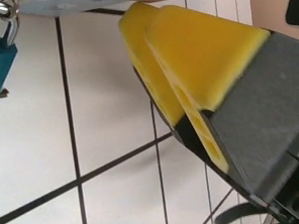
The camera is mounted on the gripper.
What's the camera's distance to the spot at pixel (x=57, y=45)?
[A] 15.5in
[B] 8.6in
[B]

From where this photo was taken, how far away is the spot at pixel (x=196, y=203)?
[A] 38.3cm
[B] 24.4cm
[A]

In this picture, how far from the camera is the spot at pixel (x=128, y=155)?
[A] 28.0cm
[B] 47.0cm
[A]

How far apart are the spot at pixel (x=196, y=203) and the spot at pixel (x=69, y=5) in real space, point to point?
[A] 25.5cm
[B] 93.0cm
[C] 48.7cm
[A]

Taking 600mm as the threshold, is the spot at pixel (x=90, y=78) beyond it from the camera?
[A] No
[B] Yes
[A]

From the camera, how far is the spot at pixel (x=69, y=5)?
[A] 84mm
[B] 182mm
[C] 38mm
[B]

